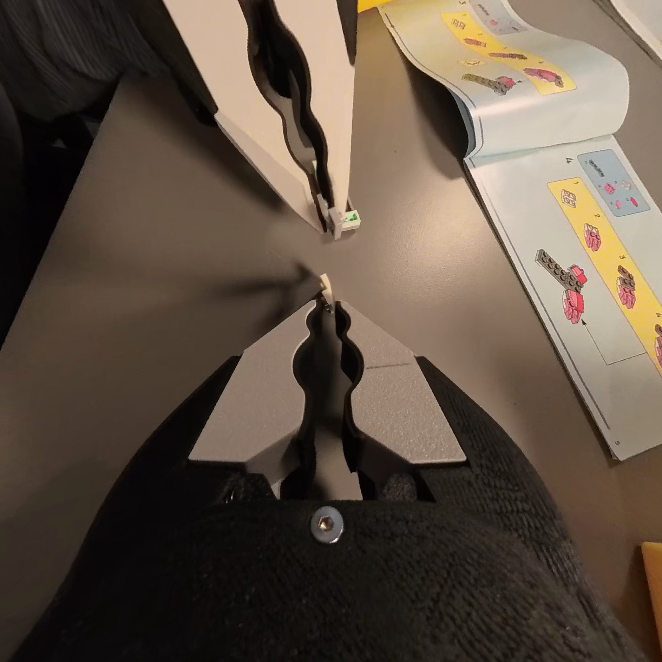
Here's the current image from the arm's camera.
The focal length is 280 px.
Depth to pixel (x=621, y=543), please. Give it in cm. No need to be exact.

14 cm

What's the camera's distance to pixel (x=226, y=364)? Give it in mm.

93 mm

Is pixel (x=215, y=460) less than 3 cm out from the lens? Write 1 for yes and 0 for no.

0

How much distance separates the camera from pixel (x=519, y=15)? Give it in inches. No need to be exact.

10 in

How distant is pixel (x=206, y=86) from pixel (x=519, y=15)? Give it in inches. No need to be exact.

13 in

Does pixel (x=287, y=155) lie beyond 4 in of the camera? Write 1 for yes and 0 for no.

1

